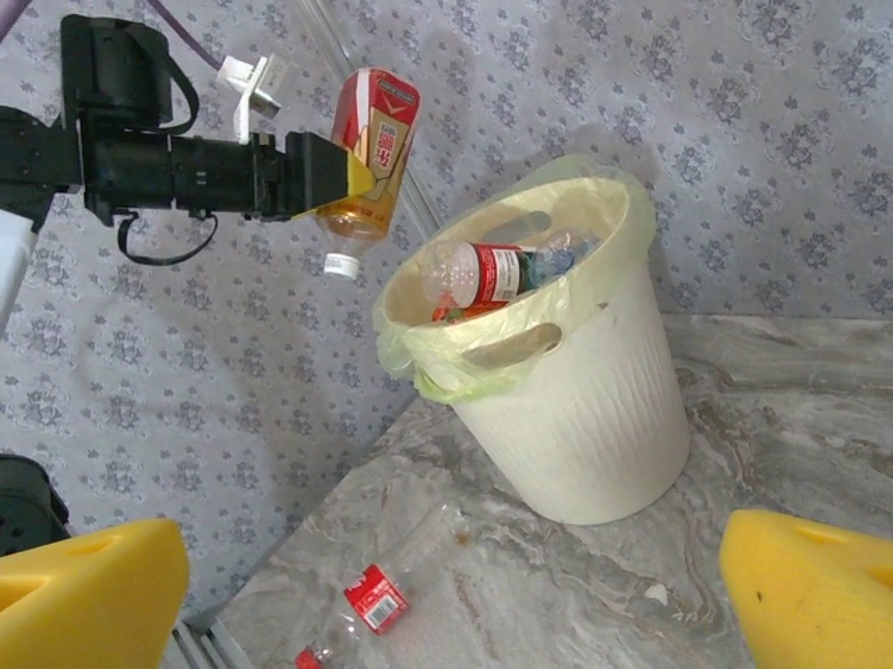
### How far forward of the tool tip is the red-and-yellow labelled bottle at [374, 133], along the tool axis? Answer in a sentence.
The forward offset of the red-and-yellow labelled bottle at [374, 133] from the gripper's fingertips along the tool axis is 42.9 cm.

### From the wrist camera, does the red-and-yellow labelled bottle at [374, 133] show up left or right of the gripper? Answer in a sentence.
Relative to the gripper, the red-and-yellow labelled bottle at [374, 133] is on the left.

